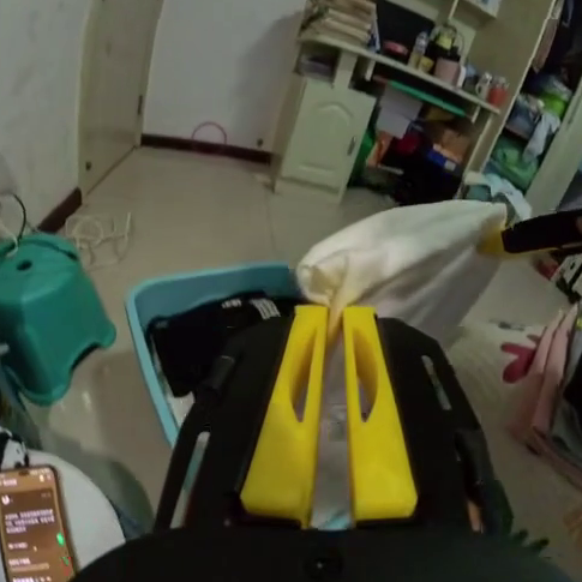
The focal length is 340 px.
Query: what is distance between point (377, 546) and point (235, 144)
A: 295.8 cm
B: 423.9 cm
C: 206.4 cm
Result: A
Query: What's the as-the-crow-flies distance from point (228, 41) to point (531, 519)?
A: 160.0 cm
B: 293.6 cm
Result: B
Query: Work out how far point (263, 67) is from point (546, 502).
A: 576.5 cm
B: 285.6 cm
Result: B
